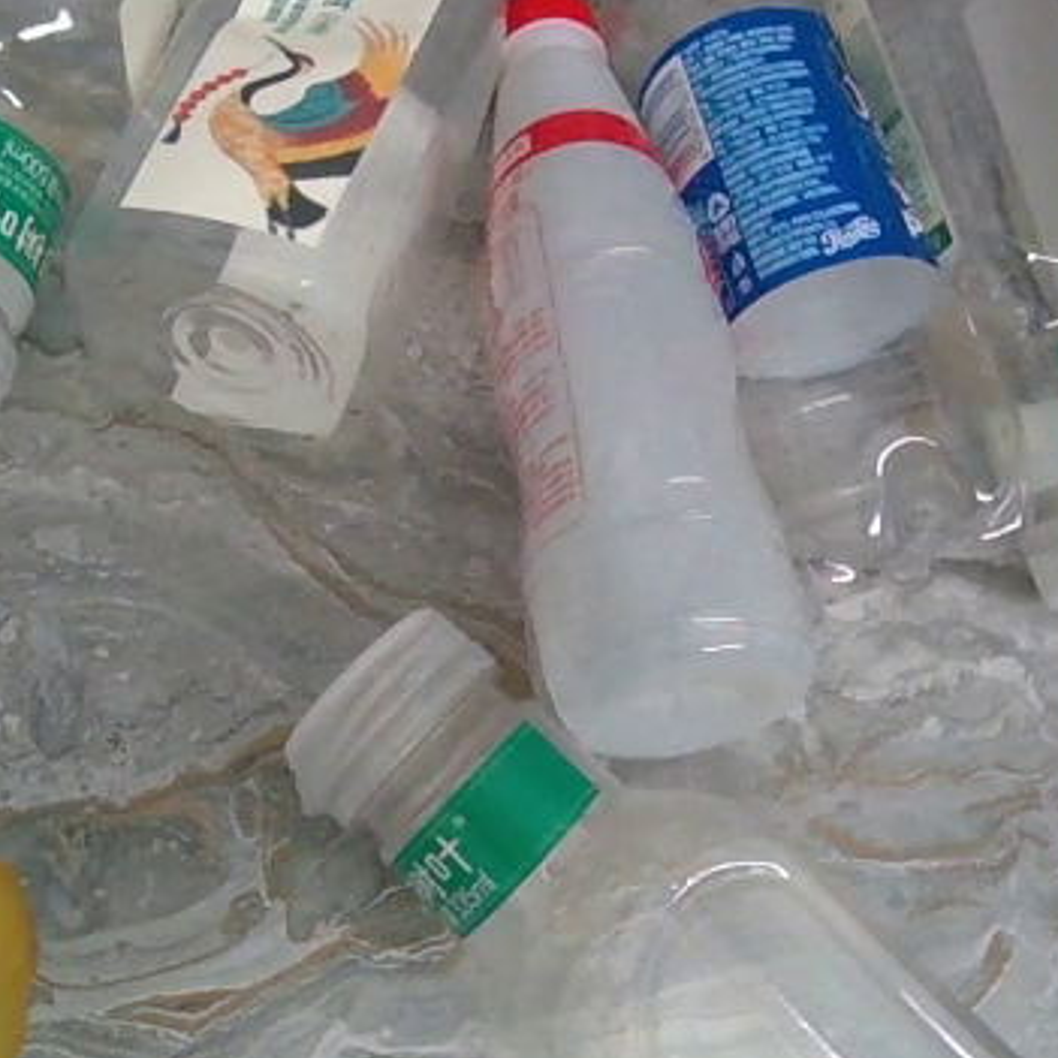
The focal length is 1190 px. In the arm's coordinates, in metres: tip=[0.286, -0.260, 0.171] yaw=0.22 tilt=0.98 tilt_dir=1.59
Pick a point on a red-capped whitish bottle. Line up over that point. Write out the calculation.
Red-capped whitish bottle: at (613, 510)
Where the gripper would land: (367, 1043)
Error right in the picture ≈ 0.034 m
Error up in the picture ≈ 0.092 m
Picture right, in the arm's axes = (cos(yaw), sin(yaw)) = (cos(0.22), sin(0.22)) = (0.976, 0.218)
Picture up, in the arm's axes = (-sin(yaw), cos(yaw)) = (-0.218, 0.976)
Move = error right * picture right + error up * picture up = 0.034 * (0.976, 0.218) + 0.092 * (-0.218, 0.976) = (0.013, 0.097) m
Goal = tip + move = (0.286, -0.260) + (0.013, 0.097) = (0.299, -0.163) m
Distance to move = sqrt(0.013^2 + 0.097^2) = 0.098 m
Lined up before the move (within 0.02 m)? 0.098 >= 0.02, so no
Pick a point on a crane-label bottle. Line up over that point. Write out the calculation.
Crane-label bottle: at (311, 116)
Where the gripper would land: (367, 1043)
Error right in the picture ≈ -0.033 m
Error up in the picture ≈ 0.163 m
Picture right, in the arm's axes = (cos(yaw), sin(yaw)) = (cos(0.22), sin(0.22)) = (0.976, 0.218)
Picture up, in the arm's axes = (-sin(yaw), cos(yaw)) = (-0.218, 0.976)
Move = error right * picture right + error up * picture up = -0.033 * (0.976, 0.218) + 0.163 * (-0.218, 0.976) = (-0.068, 0.152) m
Goal = tip + move = (0.286, -0.260) + (-0.068, 0.152) = (0.218, -0.108) m
Distance to move = sqrt((-0.068)^2 + 0.152^2) = 0.167 m
Lined up before the move (within 0.02 m)? 0.167 >= 0.02, so no
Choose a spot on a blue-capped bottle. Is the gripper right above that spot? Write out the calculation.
Blue-capped bottle: at (764, 161)
Where the gripper would land: (367, 1043)
Error right in the picture ≈ 0.071 m
Error up in the picture ≈ 0.187 m
Picture right, in the arm's axes = (cos(yaw), sin(yaw)) = (cos(0.22), sin(0.22)) = (0.976, 0.218)
Picture up, in the arm's axes = (-sin(yaw), cos(yaw)) = (-0.218, 0.976)
Move = error right * picture right + error up * picture up = 0.071 * (0.976, 0.218) + 0.187 * (-0.218, 0.976) = (0.029, 0.198) m
Goal = tip + move = (0.286, -0.260) + (0.029, 0.198) = (0.315, -0.062) m
Distance to move = sqrt(0.029^2 + 0.198^2) = 0.200 m
Lined up (within 0.02 m)? 0.200 >= 0.02, so no
